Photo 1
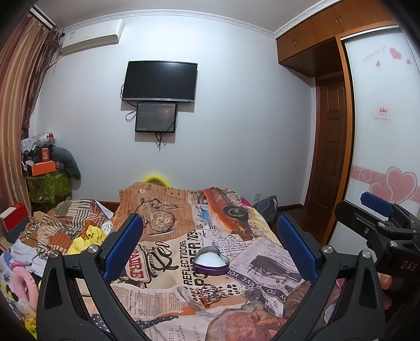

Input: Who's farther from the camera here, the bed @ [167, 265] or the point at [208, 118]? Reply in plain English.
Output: The farther one is the point at [208, 118].
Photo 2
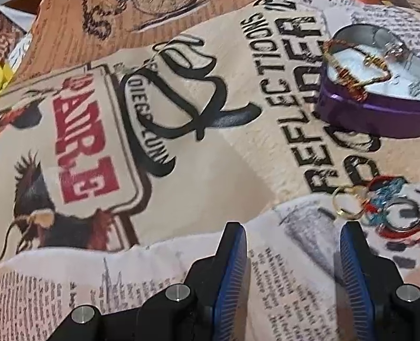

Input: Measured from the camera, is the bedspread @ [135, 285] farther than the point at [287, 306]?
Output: Yes
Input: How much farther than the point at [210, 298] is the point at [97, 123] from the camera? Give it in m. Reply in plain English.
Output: Depth difference is 0.14 metres.
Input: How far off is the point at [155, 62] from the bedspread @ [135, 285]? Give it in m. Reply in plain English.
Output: Just about 0.19 metres.
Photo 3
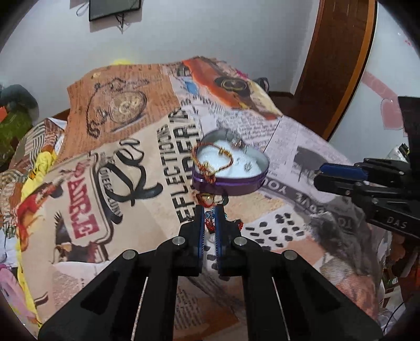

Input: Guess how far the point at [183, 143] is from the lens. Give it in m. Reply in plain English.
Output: It's roughly 0.25 metres from the lens.
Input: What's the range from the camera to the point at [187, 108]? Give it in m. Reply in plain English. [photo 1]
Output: The camera is 1.55 metres from the point at [187, 108].
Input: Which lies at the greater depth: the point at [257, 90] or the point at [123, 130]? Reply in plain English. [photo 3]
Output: The point at [257, 90] is deeper.
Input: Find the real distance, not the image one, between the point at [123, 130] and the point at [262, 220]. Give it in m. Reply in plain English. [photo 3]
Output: Roughly 0.41 metres in a straight line.
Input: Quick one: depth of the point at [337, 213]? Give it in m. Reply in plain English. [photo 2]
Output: Estimated at 0.15 metres.
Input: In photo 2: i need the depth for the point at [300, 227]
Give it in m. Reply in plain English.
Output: It's 0.15 metres away.
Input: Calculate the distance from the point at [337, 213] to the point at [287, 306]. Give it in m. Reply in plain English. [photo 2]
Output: It's about 0.05 metres.
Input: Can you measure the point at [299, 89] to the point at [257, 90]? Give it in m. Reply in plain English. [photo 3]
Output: Just about 1.66 metres.
